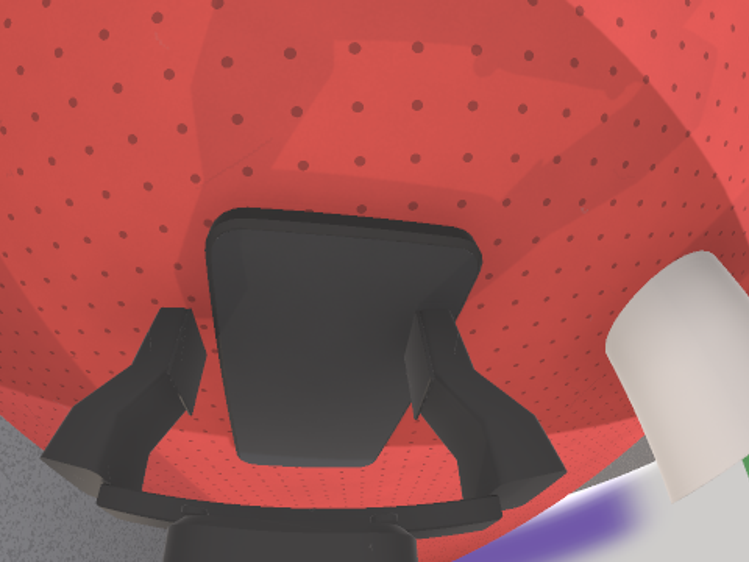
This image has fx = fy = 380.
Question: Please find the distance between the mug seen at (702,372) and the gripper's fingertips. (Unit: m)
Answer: 0.140 meters

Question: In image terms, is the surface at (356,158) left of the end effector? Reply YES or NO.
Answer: NO

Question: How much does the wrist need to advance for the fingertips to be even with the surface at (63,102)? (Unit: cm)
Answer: 0.5 centimeters

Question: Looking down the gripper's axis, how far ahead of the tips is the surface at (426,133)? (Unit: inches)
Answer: 0.3 inches

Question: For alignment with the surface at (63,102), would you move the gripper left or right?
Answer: left

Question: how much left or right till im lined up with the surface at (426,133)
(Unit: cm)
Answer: right by 2.9 centimeters

